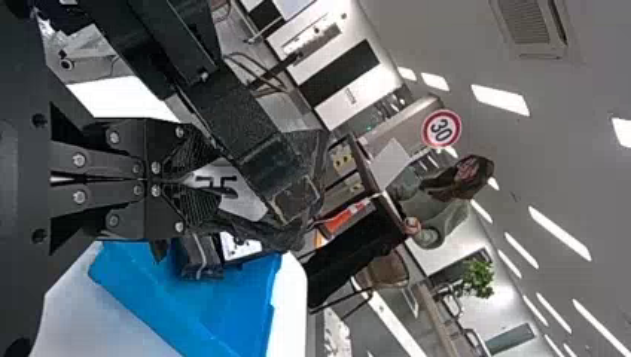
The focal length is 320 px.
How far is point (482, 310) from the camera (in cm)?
675.5
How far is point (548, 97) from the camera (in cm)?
310.3
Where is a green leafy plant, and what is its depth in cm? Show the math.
Location: (473, 286)
Endpoints: (462, 279), (491, 279)
Span in pixels = 491 - 462 = 29 px
True span ≈ 60.6 cm
Depth = focal length × true span / span in pixels = 320 × 60.6 / 29 = 668.7 cm
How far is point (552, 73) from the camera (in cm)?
286.0
